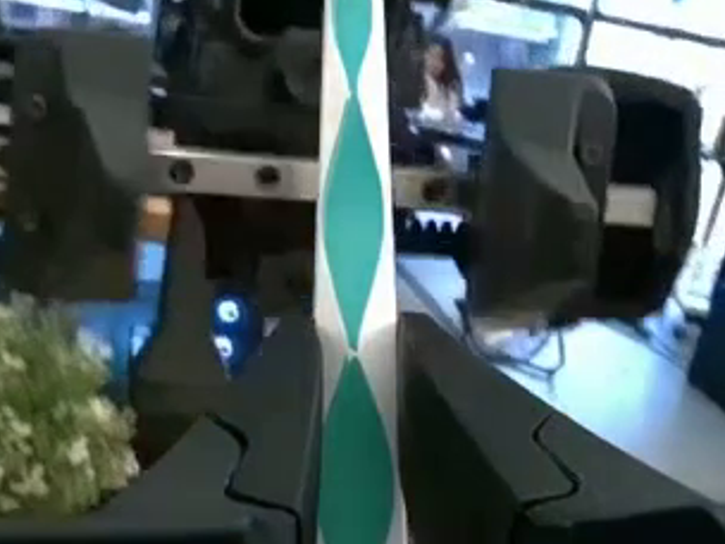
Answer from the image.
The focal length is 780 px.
Estimate the camera's range to pixel <580, 146>. A rough figure will do.
Depth: 17 cm.
Pixel <294, 60> — depth? A rough figure will do.
It's about 19 cm away.
I'd like the distance from the camera to pixel <637, 87>. A rough figure will do.
The depth is 19 cm.
Looking at this photo, what's the depth of pixel <673, 113>? A rough figure will do.
Its depth is about 19 cm.
